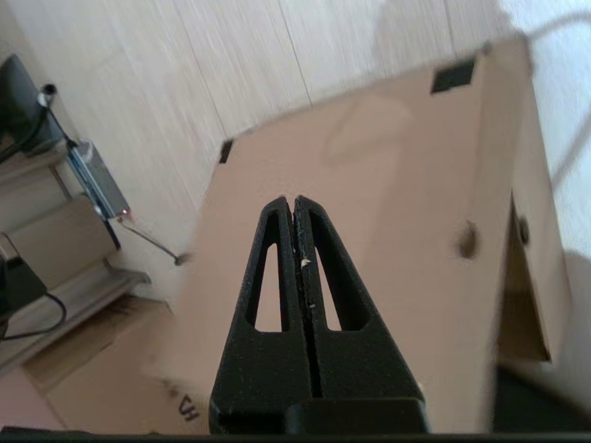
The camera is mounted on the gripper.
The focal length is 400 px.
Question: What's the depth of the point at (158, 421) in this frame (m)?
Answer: 1.163m

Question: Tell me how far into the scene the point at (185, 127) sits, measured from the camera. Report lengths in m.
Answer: 0.734m

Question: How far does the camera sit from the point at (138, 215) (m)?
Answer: 1.034m

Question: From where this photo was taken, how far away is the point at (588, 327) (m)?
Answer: 0.498m

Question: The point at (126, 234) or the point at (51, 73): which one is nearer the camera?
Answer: the point at (51, 73)

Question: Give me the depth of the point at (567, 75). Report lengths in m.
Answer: 0.388m

